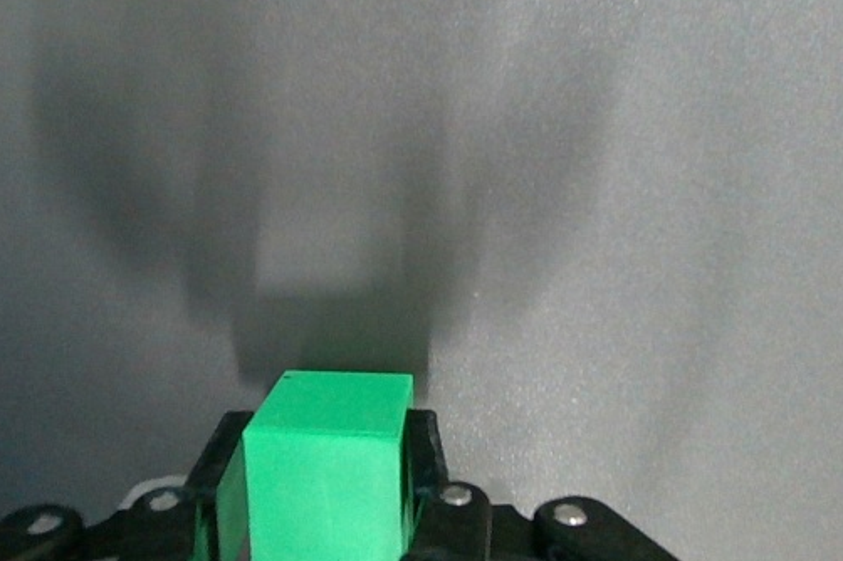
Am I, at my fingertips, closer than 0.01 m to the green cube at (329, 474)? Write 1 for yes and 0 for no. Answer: 0
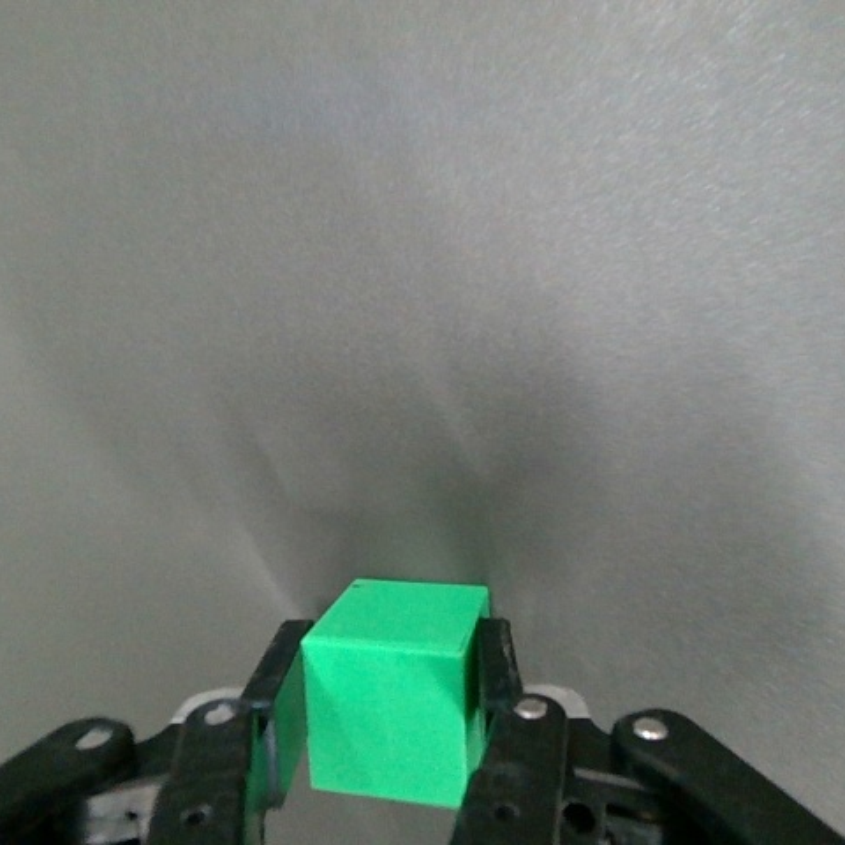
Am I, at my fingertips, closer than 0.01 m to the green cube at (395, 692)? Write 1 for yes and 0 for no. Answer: 0
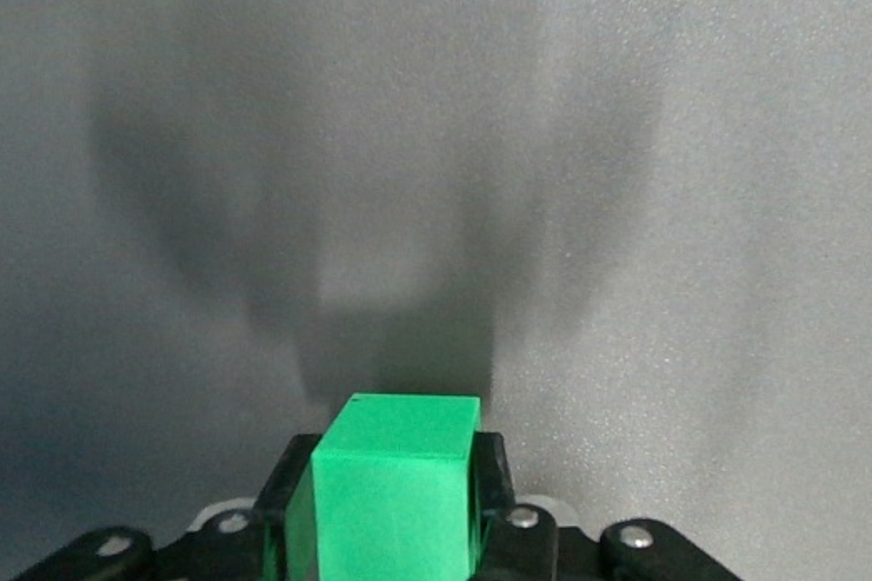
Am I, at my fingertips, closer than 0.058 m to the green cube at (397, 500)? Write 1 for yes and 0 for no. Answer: 1
